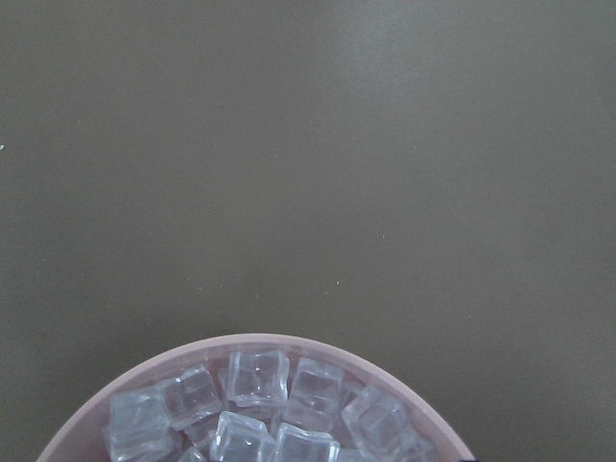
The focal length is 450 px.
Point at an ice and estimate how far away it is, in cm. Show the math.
Pixel: (313, 406)
Endpoints: (291, 389), (339, 402)
Size in the image = √((339 - 291)² + (402 - 389)²) = 50 px
Physical size ≈ 2.1 cm
Depth = focal length × physical size / size in the image = 450 × 2.1 / 50 = 18.9 cm
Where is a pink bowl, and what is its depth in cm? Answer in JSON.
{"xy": [78, 442], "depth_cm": 18.0}
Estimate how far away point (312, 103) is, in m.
0.314
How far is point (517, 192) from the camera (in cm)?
29.1
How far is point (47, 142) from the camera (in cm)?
31.7
